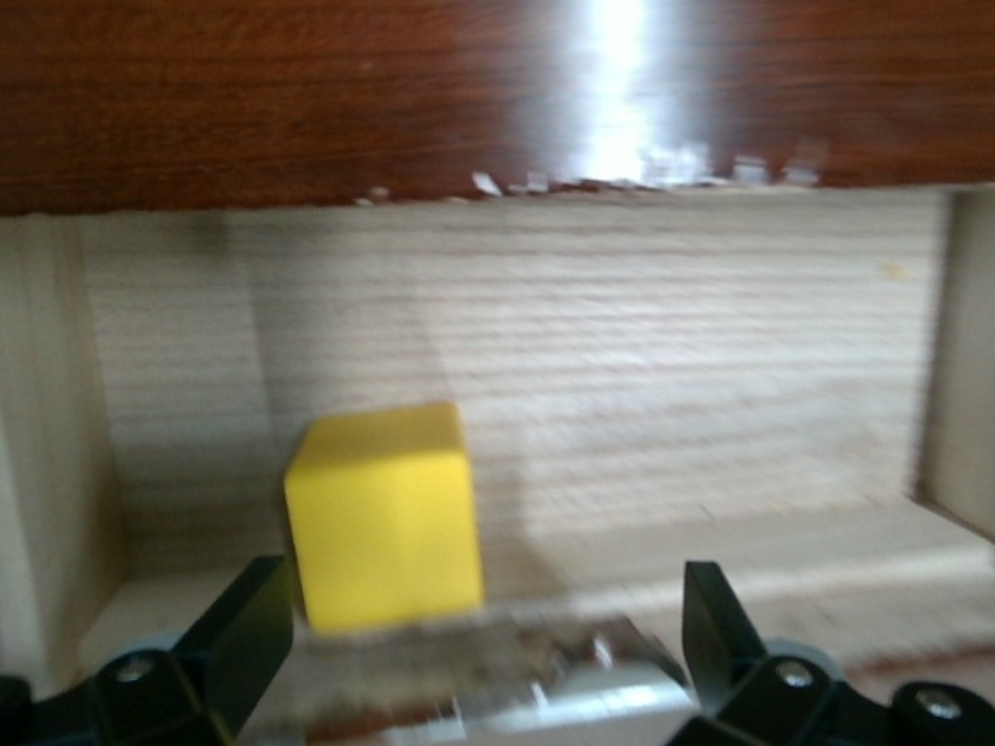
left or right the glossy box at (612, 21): Right
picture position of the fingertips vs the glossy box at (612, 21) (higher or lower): Lower
